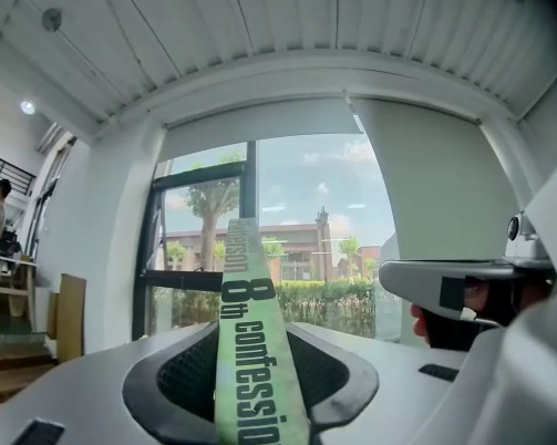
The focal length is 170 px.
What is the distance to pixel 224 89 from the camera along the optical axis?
1.238 m

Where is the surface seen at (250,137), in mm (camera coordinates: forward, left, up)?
(1212, 195, 654)

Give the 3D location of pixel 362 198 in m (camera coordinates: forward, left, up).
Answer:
(1.057, -0.545, 0.158)

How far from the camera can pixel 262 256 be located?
132mm

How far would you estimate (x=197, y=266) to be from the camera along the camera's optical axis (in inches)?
42.53

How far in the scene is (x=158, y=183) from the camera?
1241 mm

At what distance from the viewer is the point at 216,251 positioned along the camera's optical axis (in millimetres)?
1099

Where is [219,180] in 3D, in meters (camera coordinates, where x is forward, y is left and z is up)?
(1.267, 0.459, 0.340)

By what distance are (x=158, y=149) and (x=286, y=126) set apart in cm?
121.2

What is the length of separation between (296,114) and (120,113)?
6.358 feet

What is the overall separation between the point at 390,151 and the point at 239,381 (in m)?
1.426

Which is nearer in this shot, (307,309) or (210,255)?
(307,309)

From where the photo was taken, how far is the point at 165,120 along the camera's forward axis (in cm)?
135.4

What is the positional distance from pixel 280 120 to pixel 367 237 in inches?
41.84

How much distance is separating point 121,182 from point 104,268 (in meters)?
0.684

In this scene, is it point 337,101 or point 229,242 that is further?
point 337,101

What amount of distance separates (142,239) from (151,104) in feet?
4.533

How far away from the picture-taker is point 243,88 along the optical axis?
1.247 meters

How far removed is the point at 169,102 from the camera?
1242 mm

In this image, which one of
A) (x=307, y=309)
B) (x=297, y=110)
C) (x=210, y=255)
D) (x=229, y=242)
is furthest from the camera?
(x=297, y=110)

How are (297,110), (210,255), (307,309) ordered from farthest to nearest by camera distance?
(297,110) > (210,255) > (307,309)

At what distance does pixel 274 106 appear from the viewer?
1309mm
